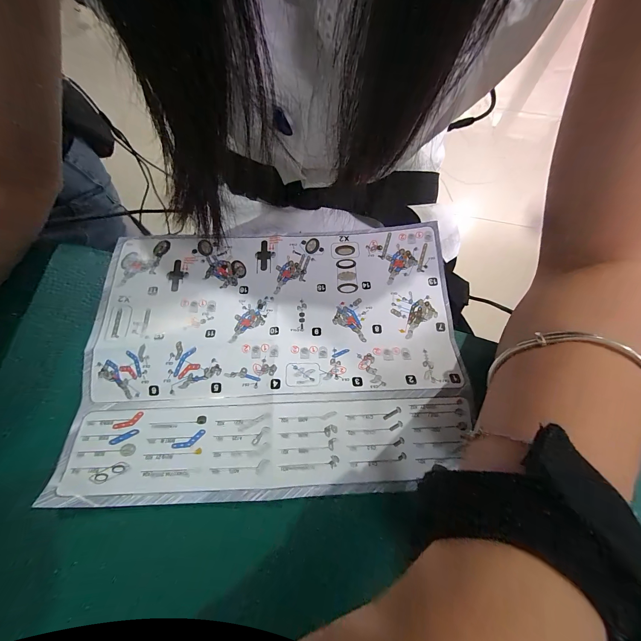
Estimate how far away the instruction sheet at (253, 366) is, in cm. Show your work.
Edge pixels: (69, 429), (474, 407)
Actual size ≈ 25.6 cm
Size in the image = √((474 - 69)² + (429 - 407)²) = 406 px
Focal length ≈ 270 px
Distance = focal length · actual size / size in the image = 270 · 25.6 / 406 = 17.0 cm
